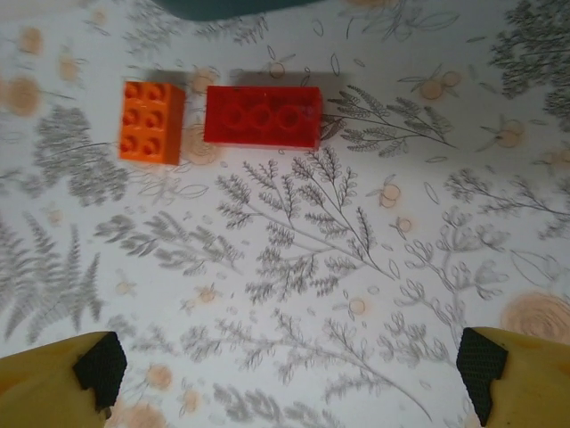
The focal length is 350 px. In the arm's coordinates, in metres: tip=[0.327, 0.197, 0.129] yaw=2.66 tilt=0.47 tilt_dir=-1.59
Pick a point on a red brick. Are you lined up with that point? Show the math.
Red brick: at (264, 115)
Going straight down, the gripper lands at: (333, 270)
Offset right in the image ≈ -0.033 m
Offset up in the image ≈ 0.088 m
Image right, in the arm's axes = (cos(yaw), sin(yaw)) = (cos(2.66), sin(2.66)) = (-0.886, 0.463)
Image up, in the arm's axes = (-sin(yaw), cos(yaw)) = (-0.463, -0.886)
Move = offset right × image right + offset up × image up = -0.033 × (-0.886, 0.463) + 0.088 × (-0.463, -0.886) = (-0.012, -0.093) m
Goal = tip + move = (0.327, 0.197) + (-0.012, -0.093) = (0.315, 0.104) m
Length of the move = √((-0.012)² + (-0.093)²) = 0.094 m
Lined up (within 0.02 m)? 0.094 ≥ 0.02, so no
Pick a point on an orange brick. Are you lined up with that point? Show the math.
Orange brick: at (150, 122)
Going straight down, the gripper lands at: (333, 270)
Offset right in the image ≈ -0.104 m
Offset up in the image ≈ 0.090 m
Image right, in the arm's axes = (cos(yaw), sin(yaw)) = (cos(2.66), sin(2.66)) = (-0.886, 0.463)
Image up, in the arm's axes = (-sin(yaw), cos(yaw)) = (-0.463, -0.886)
Move = offset right × image right + offset up × image up = -0.104 × (-0.886, 0.463) + 0.090 × (-0.463, -0.886) = (0.050, -0.128) m
Goal = tip + move = (0.327, 0.197) + (0.050, -0.128) = (0.377, 0.069) m
Length of the move = √(0.050² + (-0.128)²) = 0.137 m
Lined up (within 0.02 m)? 0.137 ≥ 0.02, so no
